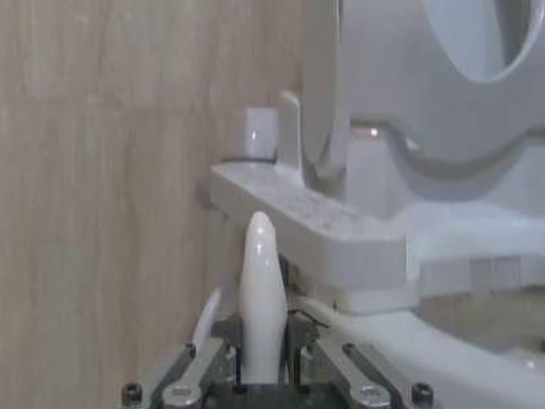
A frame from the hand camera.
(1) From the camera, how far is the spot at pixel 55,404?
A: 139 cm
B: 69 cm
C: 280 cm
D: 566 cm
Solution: B: 69 cm
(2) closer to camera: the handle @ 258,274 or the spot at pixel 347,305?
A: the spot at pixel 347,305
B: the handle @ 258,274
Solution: B: the handle @ 258,274
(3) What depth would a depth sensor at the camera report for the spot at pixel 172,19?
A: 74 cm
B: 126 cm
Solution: A: 74 cm
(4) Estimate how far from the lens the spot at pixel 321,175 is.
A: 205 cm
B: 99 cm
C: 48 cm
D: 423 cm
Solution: C: 48 cm
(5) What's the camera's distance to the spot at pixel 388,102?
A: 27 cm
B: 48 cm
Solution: B: 48 cm
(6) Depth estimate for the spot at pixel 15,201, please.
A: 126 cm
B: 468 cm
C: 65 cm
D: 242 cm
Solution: C: 65 cm
